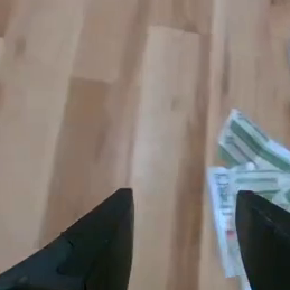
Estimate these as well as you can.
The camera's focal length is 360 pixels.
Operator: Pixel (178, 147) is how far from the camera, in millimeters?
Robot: Roughly 218 millimeters.
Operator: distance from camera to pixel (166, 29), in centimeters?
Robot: I'd say 24.4 centimeters.
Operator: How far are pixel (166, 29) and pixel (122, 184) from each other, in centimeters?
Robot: About 11.0 centimeters, straight-line.
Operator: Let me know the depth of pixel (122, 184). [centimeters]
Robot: Maybe 20.6 centimeters.
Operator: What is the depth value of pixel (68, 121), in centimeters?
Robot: Estimated at 21.4 centimeters.
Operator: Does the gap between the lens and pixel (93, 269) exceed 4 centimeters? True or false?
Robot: true
